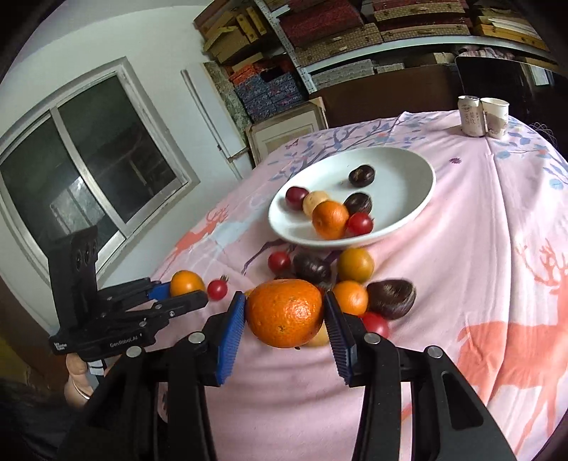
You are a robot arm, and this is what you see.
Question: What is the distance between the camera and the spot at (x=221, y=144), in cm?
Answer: around 145.9 centimeters

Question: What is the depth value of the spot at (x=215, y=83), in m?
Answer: around 1.294 meters

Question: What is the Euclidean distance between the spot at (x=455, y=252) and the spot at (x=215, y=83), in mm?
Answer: around 1814 millimeters

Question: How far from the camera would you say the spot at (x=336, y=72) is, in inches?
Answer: around 39.8 inches

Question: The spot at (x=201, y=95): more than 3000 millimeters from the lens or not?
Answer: no

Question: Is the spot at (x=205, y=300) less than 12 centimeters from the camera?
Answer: no

